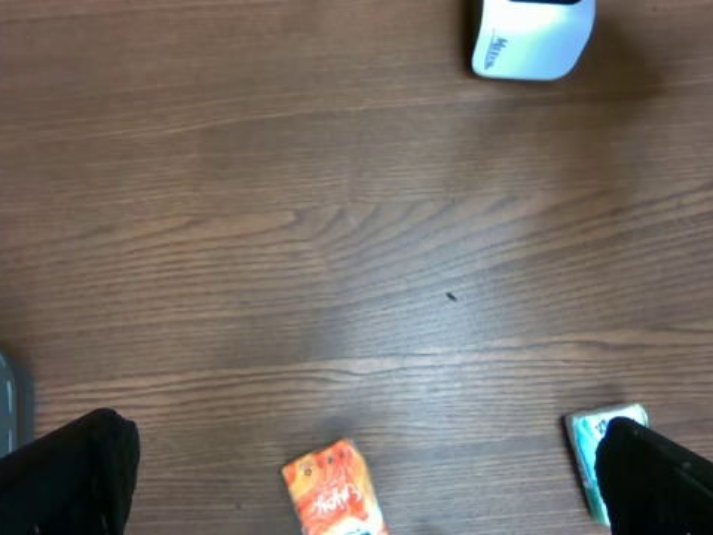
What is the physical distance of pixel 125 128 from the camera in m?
0.41

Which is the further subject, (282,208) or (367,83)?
(367,83)

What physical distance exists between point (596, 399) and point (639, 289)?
97mm

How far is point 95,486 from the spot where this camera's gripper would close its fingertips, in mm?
48

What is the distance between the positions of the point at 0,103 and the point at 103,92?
0.09m

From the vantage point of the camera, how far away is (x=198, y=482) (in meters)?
0.35

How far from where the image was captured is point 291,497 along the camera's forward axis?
32.3 centimetres

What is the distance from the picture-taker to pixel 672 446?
0.256 ft

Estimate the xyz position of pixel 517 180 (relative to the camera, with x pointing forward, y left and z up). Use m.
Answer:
(0.407, -0.137, 0.074)

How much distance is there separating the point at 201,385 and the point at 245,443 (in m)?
0.05

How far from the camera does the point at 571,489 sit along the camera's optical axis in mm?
348

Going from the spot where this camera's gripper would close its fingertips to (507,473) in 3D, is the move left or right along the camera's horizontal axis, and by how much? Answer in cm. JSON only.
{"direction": "right", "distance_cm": 11.0}

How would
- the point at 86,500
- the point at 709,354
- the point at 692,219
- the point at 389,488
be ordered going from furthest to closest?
the point at 692,219, the point at 709,354, the point at 389,488, the point at 86,500

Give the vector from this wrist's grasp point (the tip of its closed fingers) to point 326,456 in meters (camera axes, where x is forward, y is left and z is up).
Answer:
(0.231, 0.021, -0.094)

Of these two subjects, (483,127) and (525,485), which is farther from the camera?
(483,127)

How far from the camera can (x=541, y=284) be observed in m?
0.39

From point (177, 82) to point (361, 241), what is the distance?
8.59 inches

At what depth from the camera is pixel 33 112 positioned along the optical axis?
41.7cm

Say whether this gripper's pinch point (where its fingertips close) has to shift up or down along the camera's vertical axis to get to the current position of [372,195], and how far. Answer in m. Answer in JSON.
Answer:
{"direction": "up", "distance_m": 0.094}

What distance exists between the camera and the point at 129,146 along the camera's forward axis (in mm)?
410

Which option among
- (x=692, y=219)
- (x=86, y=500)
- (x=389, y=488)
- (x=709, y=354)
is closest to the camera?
(x=86, y=500)

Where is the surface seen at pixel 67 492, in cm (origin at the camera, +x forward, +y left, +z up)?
(7.8, 4.7, -3.6)

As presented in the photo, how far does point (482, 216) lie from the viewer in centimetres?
39.8

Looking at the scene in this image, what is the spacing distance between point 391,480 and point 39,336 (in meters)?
0.29

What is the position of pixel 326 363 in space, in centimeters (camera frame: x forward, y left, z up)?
(36.7, 2.3, -7.3)

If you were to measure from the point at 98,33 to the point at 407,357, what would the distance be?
1.305 feet

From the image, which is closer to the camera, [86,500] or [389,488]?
[86,500]
